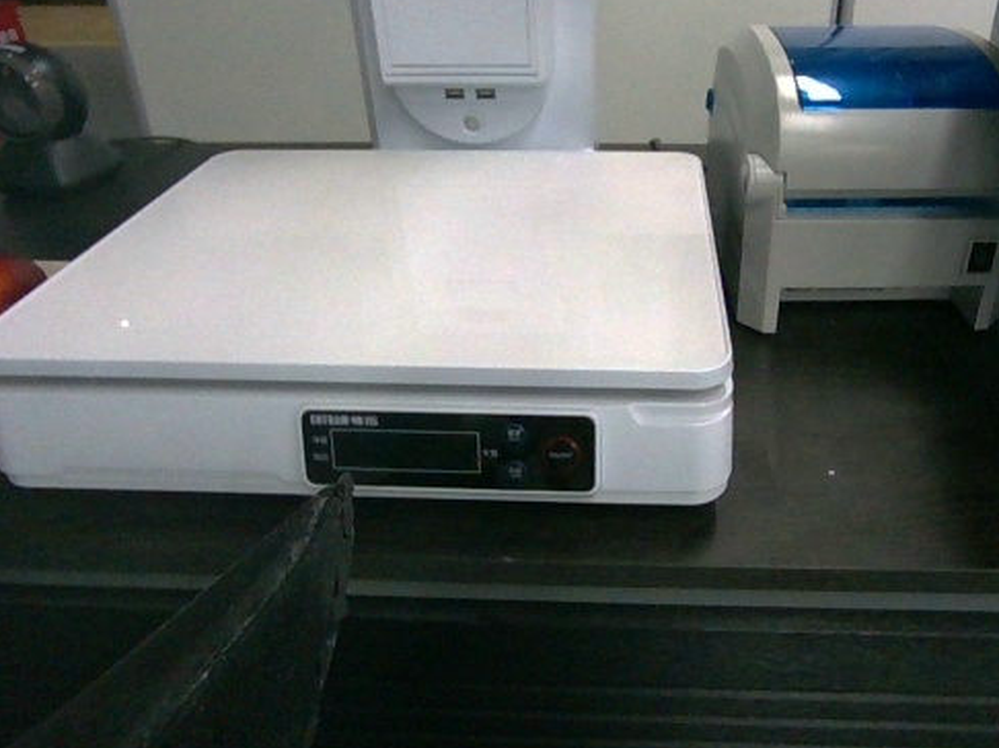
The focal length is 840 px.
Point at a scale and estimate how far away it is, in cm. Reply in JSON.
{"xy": [227, 375], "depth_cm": 36.6}
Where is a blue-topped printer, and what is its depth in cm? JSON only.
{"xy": [866, 153], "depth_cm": 48.5}
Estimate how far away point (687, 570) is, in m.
0.378
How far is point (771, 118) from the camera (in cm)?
49.0
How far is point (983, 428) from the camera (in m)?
0.465
